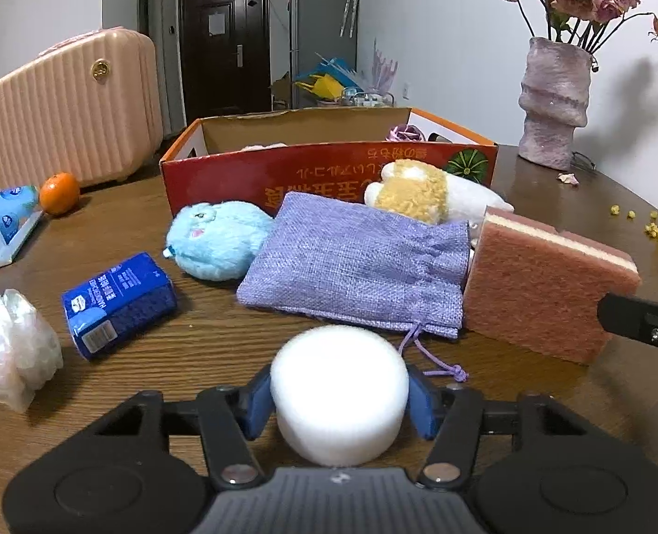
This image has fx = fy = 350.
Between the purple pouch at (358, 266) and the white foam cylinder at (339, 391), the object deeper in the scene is the purple pouch.
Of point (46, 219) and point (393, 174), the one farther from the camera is point (46, 219).
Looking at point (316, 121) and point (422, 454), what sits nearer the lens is point (422, 454).
